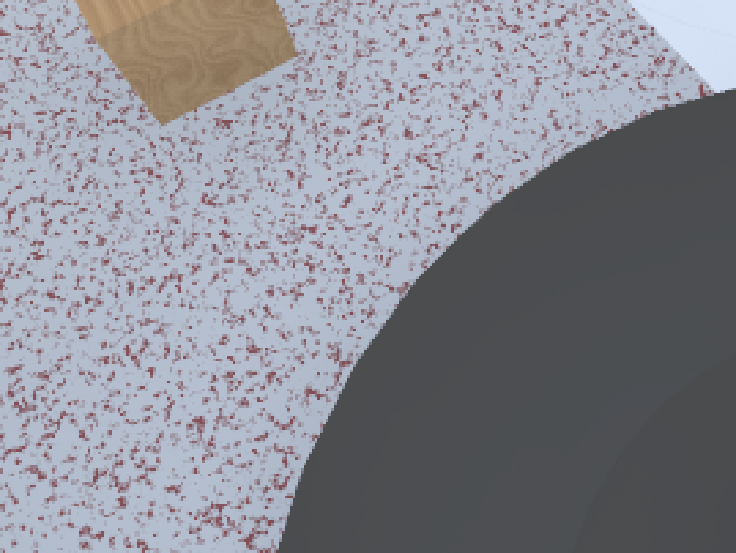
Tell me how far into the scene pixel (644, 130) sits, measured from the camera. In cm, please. 19.0 cm
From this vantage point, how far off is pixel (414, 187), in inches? 8.4 in
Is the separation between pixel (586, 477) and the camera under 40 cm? Yes
